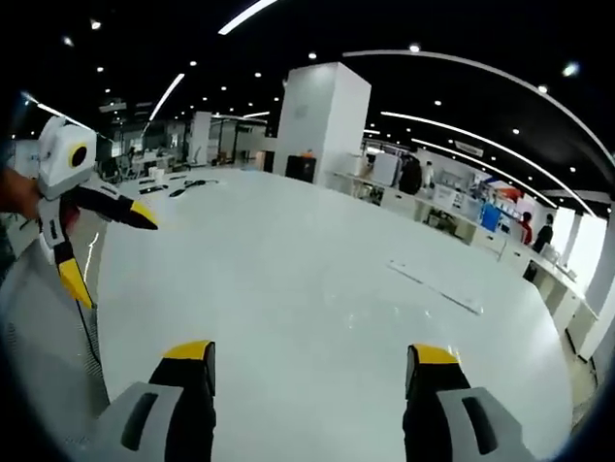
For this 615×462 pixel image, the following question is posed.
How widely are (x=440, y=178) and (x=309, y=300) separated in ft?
21.726

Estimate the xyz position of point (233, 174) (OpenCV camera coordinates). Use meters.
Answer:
(-0.550, -0.431, 1.425)

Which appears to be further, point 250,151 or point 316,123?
point 250,151

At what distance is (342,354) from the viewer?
9.07 inches

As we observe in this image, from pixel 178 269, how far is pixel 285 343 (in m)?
0.247

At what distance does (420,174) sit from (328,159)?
119.6cm

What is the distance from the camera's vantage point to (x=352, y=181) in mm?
3054

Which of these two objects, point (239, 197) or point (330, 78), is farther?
point (330, 78)

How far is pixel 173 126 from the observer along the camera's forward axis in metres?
4.674

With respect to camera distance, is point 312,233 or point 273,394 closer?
point 273,394

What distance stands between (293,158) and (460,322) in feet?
8.495

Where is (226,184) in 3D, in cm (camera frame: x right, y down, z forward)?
(-44.9, -26.3, 106.7)

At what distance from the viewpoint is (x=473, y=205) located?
177.2cm

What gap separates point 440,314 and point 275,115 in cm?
360.8

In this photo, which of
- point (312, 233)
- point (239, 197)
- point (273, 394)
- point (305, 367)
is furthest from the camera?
point (239, 197)

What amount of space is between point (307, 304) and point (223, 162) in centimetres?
653.3

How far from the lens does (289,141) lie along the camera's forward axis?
2818 millimetres

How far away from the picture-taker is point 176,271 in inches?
12.72

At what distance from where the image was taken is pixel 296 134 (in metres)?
2.719

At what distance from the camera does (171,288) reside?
279mm

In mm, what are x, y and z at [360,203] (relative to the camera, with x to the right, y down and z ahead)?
(295, -157, 1121)

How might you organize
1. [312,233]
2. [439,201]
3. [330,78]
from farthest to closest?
[330,78] > [439,201] > [312,233]

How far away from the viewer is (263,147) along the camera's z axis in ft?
19.514
